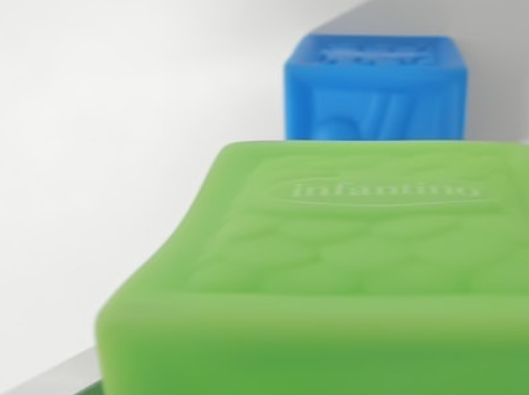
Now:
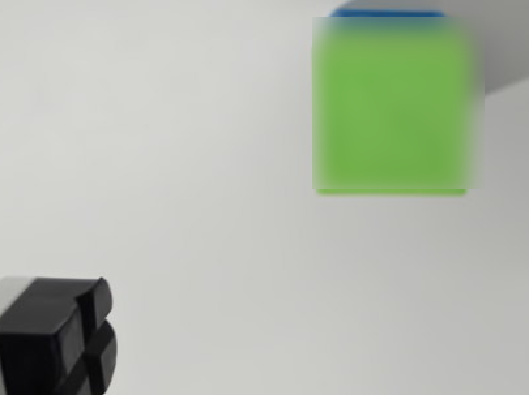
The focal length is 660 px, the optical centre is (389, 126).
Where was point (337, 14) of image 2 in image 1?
[308, 41]
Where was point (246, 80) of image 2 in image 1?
[187, 128]
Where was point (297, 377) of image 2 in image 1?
out of view
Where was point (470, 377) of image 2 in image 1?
out of view
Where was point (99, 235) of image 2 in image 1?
[2, 327]
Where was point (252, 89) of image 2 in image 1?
[196, 140]
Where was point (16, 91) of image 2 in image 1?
out of view
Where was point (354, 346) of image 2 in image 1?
out of view
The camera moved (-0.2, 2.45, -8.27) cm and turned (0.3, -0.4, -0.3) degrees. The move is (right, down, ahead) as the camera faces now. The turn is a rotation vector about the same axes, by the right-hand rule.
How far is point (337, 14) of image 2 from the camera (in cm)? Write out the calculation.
Match in image 1: (308, 41)
Lens distortion: small
Corrected for the turn = (308, 41) rotated by (-0.3, 0.4, 0.3) degrees = (313, 44)
Disparity in y = 44 − 14 = 30 px
Pixels from centre = 44 − 126 = -82 px
Depth = (focal length × move down − pixels from centre × move ahead) ÷ disparity = (660 × 2.45 − (-82) × (-8.27)) ÷ 30 = (1617 − 678.14) ÷ 30 = 938.86 ÷ 30 = 31.3 cm
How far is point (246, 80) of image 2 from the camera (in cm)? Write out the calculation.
Match in image 1: (187, 128)
Lens distortion: small
Corrected for the turn = (187, 128) rotated by (-0.3, 0.4, 0.3) degrees = (192, 130)
Disparity in x = 192 − 246 = -54 px
Pixels from centre = 192 − 389 = -197 px
Depth = (focal length × move right − pixels from centre × move ahead) ÷ disparity = (660 × (-0.2) − (-197) × (-8.27)) ÷ (-54) = (-132 − 1629.19) ÷ (-54) = -1761.19 ÷ (-54) = 32.6 cm
